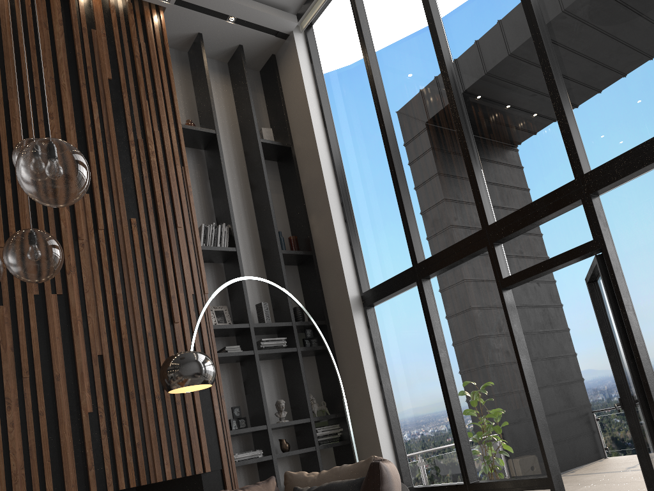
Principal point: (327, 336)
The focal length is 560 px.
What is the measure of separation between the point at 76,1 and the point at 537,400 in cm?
555

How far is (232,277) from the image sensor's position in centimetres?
586

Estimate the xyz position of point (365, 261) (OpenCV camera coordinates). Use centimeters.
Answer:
(42, -81, 606)

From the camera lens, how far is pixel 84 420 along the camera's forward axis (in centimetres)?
433

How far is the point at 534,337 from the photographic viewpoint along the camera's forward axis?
338 inches

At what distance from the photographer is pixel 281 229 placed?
659 centimetres

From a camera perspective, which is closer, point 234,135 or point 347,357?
point 347,357

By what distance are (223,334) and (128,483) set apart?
179cm

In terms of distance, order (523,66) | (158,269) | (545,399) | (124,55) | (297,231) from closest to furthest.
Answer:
(523,66), (158,269), (124,55), (297,231), (545,399)

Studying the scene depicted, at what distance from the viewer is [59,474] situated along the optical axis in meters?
4.17

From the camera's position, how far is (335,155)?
20.6 ft

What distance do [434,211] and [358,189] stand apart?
1175 mm

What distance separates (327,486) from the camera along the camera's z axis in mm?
3697

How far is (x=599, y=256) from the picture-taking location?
3963 mm

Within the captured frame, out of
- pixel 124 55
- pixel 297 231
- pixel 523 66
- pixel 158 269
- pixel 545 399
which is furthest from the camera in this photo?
pixel 545 399

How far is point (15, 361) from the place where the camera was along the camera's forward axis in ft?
13.8

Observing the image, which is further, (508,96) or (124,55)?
(124,55)

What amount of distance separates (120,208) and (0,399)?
192 cm

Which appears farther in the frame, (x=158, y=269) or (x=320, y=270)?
(x=320, y=270)

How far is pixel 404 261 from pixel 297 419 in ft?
6.47

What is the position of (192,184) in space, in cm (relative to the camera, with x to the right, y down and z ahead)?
(-146, -165, 607)

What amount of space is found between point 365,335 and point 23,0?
4.42 m

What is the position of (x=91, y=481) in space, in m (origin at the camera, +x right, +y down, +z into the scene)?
(-1.79, 1.10, 4.24)
